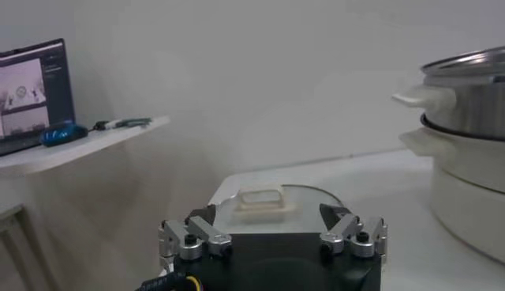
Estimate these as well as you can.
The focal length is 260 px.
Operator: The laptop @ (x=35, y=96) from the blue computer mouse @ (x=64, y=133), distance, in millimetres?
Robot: 312
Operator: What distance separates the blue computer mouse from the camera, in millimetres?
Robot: 470
